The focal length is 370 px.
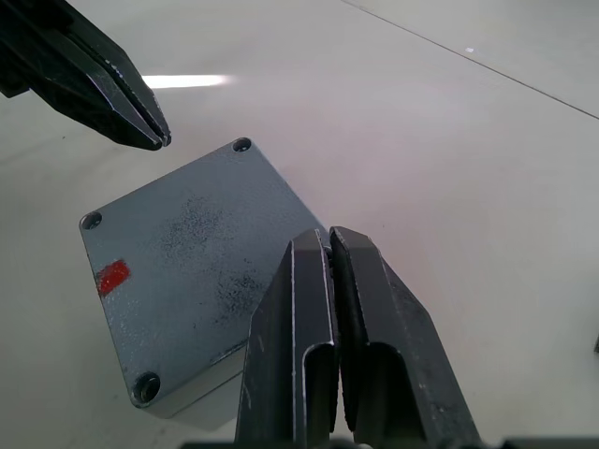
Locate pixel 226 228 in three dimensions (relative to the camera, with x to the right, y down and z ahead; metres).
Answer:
(-0.025, 0.002, 0.122)

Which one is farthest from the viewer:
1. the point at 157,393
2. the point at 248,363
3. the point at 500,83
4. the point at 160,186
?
the point at 500,83

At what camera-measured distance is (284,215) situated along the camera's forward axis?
0.122 meters

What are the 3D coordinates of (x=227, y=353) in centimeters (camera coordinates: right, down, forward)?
(-2.0, 3.6, 10.0)

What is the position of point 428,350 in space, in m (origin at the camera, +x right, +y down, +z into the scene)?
(0.021, 0.022, 0.061)

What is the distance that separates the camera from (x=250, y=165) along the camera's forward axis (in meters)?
0.140

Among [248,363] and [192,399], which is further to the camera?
[192,399]

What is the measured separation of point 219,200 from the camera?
13.0cm

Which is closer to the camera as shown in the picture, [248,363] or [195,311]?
[248,363]

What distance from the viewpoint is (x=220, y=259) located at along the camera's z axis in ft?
0.378

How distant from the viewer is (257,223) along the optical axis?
0.399ft

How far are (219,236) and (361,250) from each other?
0.057 metres

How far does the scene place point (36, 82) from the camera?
12.8 centimetres

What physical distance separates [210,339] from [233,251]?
2.8 cm

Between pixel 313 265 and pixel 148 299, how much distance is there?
0.202 ft

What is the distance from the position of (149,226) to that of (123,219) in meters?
0.013

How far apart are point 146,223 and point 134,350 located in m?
0.044

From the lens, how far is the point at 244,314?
0.105 m

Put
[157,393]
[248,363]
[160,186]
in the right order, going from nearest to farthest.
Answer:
[248,363] < [157,393] < [160,186]

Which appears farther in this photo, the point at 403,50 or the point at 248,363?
the point at 403,50

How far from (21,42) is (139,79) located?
0.038 metres

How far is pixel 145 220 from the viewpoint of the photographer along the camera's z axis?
12.8 cm

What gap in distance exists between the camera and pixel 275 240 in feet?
0.384
